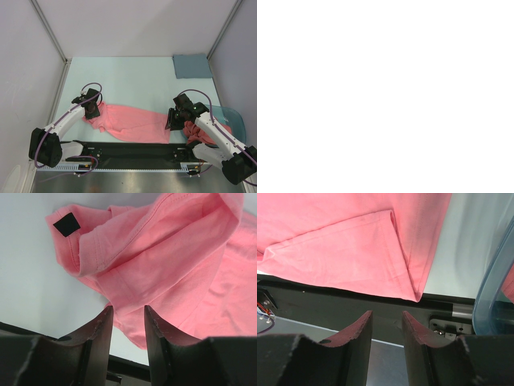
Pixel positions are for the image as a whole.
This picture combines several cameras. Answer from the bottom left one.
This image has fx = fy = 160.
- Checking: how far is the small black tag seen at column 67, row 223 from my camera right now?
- 14.2 cm
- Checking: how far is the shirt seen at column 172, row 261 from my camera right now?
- 14.7 cm
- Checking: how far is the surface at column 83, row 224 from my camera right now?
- 15.2 cm
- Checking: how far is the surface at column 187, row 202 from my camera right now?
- 13.5 cm
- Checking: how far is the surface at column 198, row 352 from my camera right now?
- 4.1 cm
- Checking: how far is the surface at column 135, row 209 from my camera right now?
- 14.1 cm
